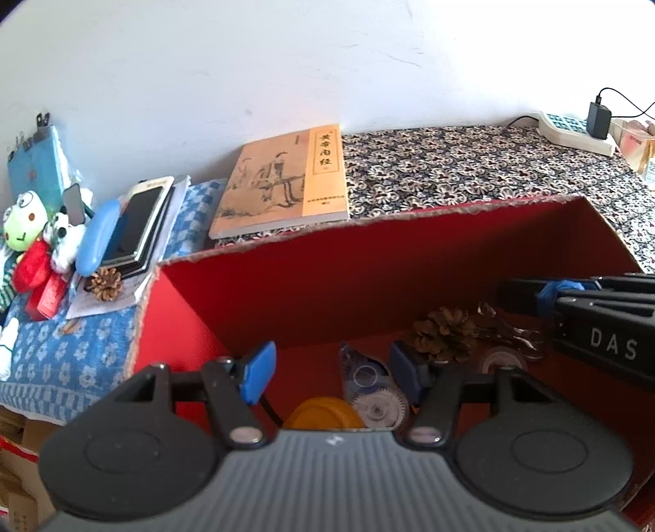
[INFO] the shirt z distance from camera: Not visible.
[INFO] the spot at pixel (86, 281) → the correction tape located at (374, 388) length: 45.3 centimeters.
